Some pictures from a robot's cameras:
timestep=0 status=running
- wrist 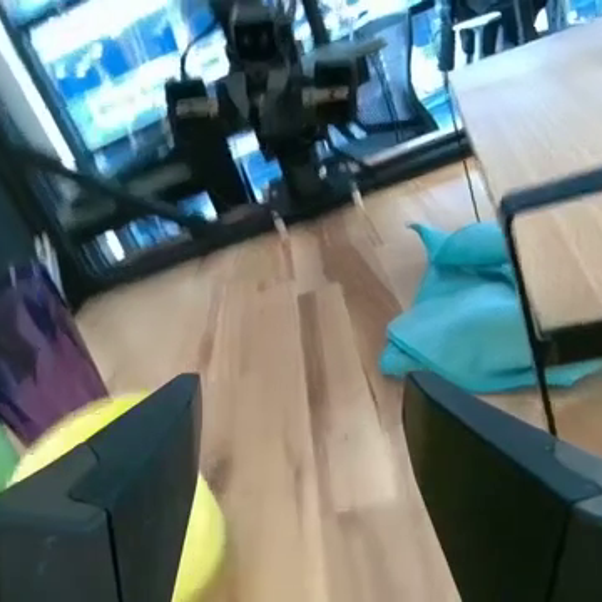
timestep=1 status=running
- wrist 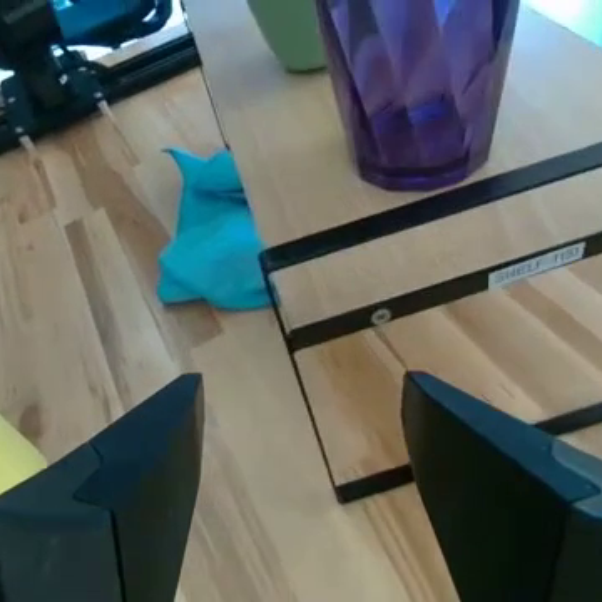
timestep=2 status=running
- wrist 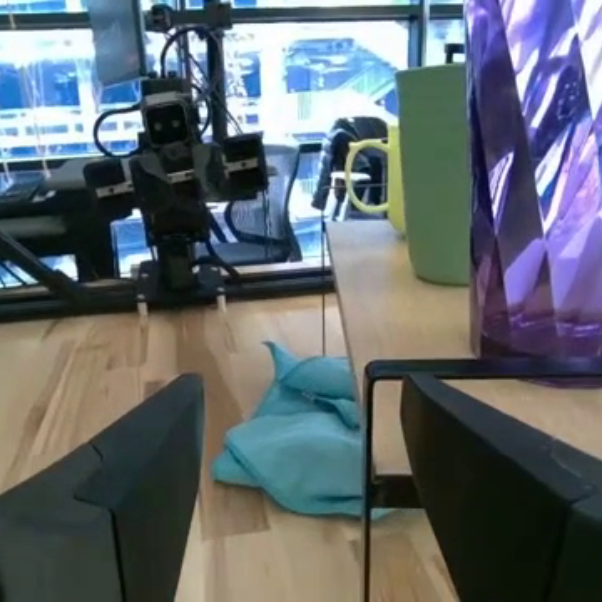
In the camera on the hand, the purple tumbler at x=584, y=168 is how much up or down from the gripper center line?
Looks like 0.035 m up.
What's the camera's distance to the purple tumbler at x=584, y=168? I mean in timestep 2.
I'd say 0.174 m.
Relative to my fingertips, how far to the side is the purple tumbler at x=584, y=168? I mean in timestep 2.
Estimate: 0.095 m to the right.
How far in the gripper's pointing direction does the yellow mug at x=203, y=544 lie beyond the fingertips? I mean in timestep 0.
Roughly 0.122 m.
